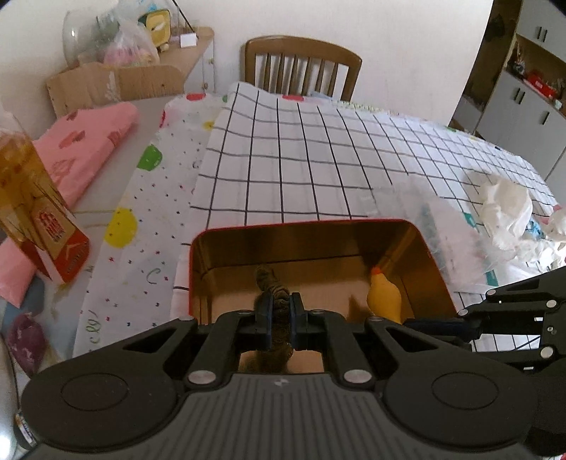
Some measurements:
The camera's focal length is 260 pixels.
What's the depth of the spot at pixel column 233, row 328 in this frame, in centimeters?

8.8 centimeters

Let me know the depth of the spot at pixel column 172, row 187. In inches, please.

11.3 inches

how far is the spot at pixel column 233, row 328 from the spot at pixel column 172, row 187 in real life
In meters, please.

0.244 meters

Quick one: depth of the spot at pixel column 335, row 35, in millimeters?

841 millimeters

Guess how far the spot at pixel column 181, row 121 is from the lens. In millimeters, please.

367 millimeters

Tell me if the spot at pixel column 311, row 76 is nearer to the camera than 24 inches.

no

